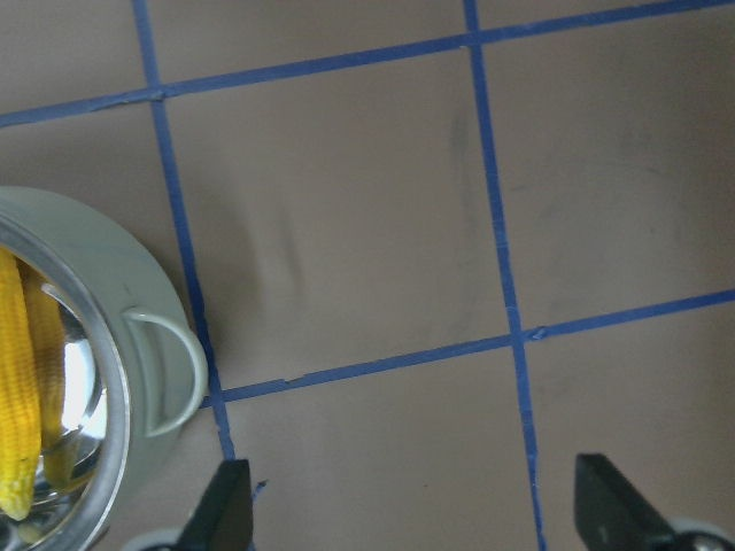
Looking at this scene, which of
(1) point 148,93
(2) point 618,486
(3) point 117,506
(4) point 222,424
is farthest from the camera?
(4) point 222,424

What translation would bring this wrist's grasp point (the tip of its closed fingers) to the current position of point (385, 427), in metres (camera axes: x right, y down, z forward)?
(0.001, 0.065, 0.275)

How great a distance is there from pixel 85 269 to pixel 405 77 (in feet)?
0.862

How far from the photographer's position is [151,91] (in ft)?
1.297

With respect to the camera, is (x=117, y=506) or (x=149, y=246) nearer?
(x=117, y=506)

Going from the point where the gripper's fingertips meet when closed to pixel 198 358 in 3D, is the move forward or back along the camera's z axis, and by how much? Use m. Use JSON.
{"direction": "forward", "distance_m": 0.145}

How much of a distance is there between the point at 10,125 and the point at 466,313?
37.3cm

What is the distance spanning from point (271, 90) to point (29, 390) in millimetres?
266

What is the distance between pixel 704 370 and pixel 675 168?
172 mm

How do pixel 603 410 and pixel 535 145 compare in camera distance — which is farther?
pixel 603 410

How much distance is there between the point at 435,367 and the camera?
0.432m

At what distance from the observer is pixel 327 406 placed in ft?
1.412

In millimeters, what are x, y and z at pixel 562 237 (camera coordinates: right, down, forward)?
(155, -32, 428)

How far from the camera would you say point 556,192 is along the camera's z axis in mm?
424

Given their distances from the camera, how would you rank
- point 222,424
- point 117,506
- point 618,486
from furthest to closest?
point 222,424, point 117,506, point 618,486

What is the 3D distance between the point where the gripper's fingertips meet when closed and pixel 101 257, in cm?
23.6

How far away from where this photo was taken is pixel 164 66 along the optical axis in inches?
15.52

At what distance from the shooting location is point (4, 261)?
330 mm

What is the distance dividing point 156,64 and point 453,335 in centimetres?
30.6

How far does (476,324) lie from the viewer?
431 millimetres

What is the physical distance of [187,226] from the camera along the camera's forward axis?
408 mm

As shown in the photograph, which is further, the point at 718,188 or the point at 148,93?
the point at 718,188

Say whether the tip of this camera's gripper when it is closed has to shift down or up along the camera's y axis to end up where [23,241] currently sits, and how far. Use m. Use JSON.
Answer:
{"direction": "up", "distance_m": 0.076}

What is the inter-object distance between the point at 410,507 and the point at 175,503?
0.192 metres

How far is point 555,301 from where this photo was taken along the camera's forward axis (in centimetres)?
43.3

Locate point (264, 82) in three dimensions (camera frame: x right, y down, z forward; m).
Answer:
(-0.078, -0.147, 0.400)

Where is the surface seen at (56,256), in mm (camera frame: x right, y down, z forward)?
(-162, -11, 276)
